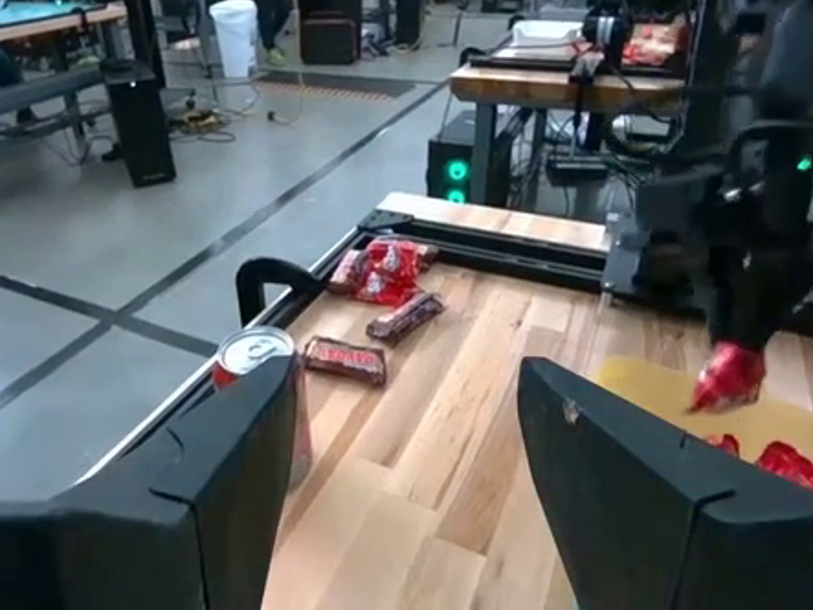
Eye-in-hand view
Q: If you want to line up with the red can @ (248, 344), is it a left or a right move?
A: left
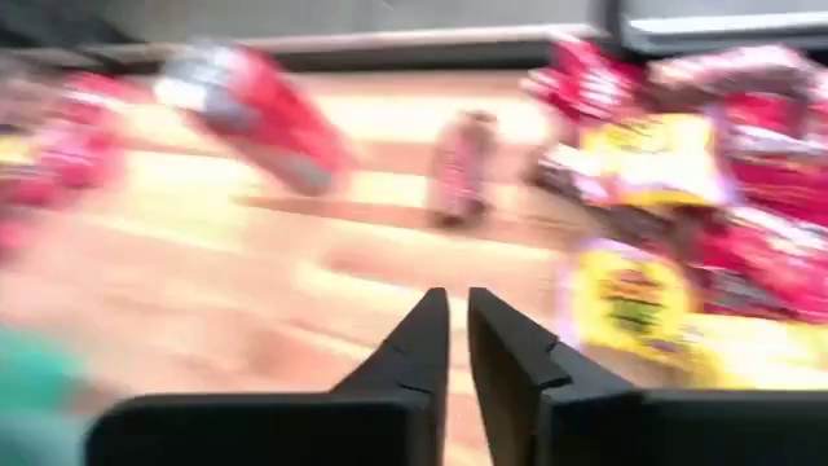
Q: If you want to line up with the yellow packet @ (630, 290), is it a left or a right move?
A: right
